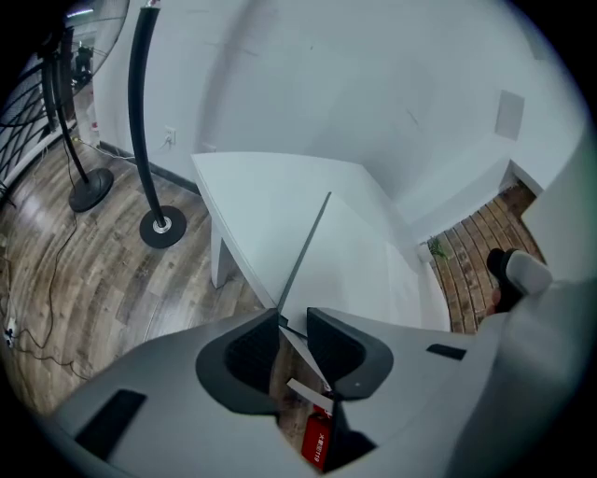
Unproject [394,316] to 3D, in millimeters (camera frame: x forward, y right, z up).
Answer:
(162, 141, -113)

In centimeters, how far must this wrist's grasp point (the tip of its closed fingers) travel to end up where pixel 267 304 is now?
3.2

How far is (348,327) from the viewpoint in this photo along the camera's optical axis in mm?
72

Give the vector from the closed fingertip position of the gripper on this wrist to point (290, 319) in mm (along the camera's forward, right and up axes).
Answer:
(3, -12, -18)

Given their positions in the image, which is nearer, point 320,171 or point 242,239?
point 242,239

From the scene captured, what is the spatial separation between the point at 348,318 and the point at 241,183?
0.530ft

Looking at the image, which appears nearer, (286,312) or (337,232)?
(286,312)

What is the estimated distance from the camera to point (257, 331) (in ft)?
0.263

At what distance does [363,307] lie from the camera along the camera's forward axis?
0.460 feet

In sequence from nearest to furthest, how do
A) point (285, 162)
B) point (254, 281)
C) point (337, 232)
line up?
point (254, 281)
point (337, 232)
point (285, 162)

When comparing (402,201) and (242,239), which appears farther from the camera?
(402,201)

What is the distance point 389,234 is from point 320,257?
0.254m

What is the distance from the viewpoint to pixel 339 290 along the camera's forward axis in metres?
0.134

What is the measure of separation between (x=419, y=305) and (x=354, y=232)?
0.237 metres

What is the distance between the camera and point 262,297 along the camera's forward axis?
11.2 centimetres

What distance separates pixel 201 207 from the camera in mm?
885

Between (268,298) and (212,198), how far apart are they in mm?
103

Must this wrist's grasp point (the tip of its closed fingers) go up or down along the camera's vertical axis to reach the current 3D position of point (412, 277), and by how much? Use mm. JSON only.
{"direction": "down", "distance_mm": 37}

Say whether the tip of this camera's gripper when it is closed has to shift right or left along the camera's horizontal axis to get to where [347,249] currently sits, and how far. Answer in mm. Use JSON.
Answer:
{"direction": "right", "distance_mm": 59}

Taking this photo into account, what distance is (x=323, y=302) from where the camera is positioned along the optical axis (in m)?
0.121

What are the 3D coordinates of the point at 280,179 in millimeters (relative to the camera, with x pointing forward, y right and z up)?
(183, -21, 79)

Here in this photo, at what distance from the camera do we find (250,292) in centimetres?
80.5

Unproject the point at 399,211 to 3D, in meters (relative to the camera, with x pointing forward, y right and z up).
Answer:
(0.709, 0.609, 0.155)

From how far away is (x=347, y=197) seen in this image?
26.6 centimetres

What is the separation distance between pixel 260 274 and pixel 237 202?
0.245ft

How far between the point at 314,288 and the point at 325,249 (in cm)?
4.8

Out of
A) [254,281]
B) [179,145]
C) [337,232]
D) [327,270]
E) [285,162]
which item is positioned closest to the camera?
[254,281]
